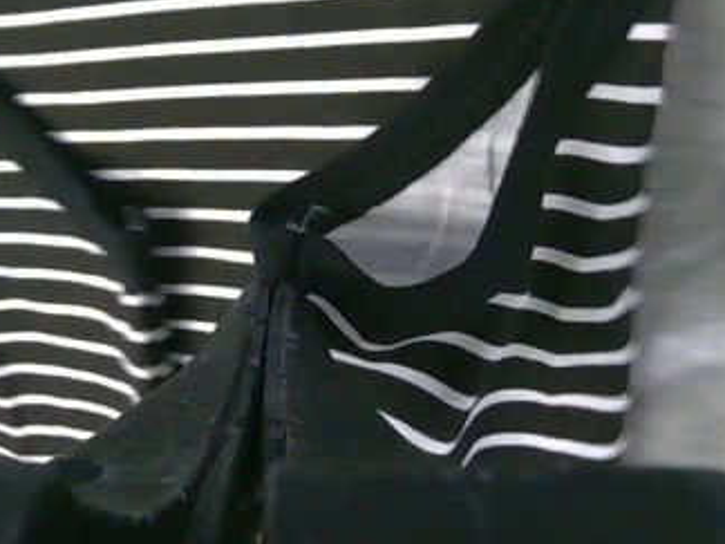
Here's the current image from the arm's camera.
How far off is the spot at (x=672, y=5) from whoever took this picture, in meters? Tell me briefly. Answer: The spot at (x=672, y=5) has a depth from the camera of 0.147 m.
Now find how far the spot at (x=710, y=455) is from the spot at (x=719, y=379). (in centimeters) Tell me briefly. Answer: Taking depth into account, the spot at (x=719, y=379) and the spot at (x=710, y=455) are 1.7 cm apart.
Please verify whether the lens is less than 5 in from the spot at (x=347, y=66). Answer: no
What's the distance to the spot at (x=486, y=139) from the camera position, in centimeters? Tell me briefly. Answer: The camera sees the spot at (x=486, y=139) at a depth of 16.7 cm.
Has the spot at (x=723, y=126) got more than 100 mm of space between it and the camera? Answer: yes
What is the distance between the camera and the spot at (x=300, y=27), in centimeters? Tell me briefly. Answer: The spot at (x=300, y=27) has a depth from the camera of 17.1 cm.
